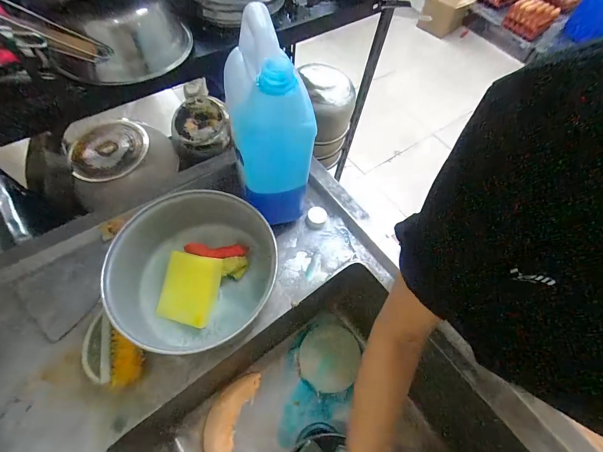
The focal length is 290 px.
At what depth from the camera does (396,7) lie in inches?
27.05

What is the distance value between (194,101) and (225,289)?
0.638 meters

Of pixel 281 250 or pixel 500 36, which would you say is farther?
pixel 500 36

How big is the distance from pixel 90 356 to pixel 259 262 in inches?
11.19

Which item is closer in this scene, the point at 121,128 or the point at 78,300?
the point at 78,300

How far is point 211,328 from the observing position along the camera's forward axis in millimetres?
475

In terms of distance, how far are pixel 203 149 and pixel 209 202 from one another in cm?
46.9

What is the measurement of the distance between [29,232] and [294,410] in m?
0.774

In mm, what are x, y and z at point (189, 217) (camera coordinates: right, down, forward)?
(-191, -14, 502)

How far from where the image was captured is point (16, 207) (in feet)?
2.350

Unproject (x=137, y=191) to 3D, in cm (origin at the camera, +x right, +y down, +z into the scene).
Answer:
(-44.0, -9.3, 78.9)

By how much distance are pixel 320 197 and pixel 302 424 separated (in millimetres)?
549

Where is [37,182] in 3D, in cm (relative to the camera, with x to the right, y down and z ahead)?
(-66.8, -11.1, 74.4)

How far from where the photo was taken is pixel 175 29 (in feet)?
1.574

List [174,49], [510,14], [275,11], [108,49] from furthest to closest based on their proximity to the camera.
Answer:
[510,14], [275,11], [174,49], [108,49]

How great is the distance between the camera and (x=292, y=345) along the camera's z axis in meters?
0.788

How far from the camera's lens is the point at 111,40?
0.428m

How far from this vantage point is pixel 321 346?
0.789 m

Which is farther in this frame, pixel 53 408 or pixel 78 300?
pixel 78 300

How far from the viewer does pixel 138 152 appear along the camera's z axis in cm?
81.5

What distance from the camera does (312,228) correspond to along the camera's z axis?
60.4 centimetres

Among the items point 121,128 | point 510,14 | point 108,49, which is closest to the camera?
point 108,49

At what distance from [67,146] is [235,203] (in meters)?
0.584
